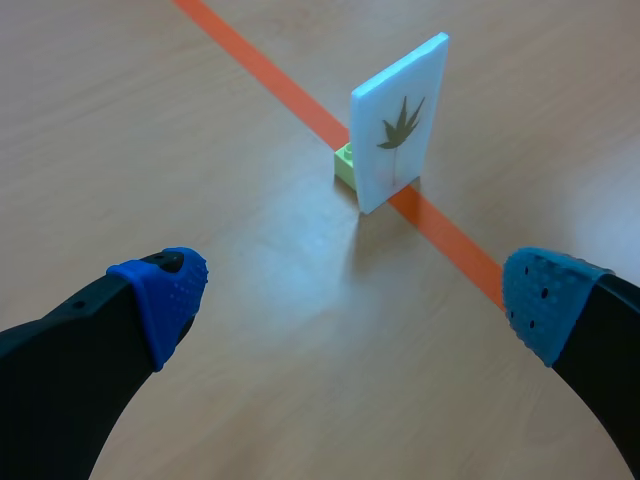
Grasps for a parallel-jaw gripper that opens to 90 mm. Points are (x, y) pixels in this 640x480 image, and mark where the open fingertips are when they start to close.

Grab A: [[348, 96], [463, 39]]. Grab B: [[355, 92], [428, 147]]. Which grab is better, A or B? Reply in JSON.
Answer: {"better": "B", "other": "slips"}

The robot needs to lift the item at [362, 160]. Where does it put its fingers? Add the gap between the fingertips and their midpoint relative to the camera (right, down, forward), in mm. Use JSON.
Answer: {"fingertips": [[334, 163], [447, 76]], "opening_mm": 81, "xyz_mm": [34, -63, 189]}

